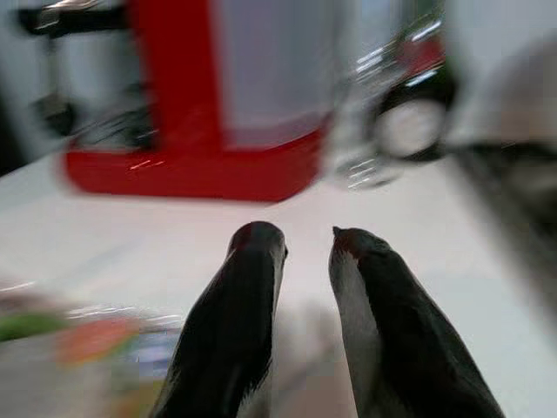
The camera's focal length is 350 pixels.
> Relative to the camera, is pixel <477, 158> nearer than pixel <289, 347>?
no
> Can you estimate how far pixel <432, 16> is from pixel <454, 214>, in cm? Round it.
approx. 18 centimeters
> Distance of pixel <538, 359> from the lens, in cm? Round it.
approx. 16 centimeters
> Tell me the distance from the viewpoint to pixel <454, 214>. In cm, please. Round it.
approx. 28 centimeters
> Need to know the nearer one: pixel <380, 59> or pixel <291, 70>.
pixel <291, 70>
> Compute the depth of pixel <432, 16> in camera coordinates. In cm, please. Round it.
approx. 31 centimeters
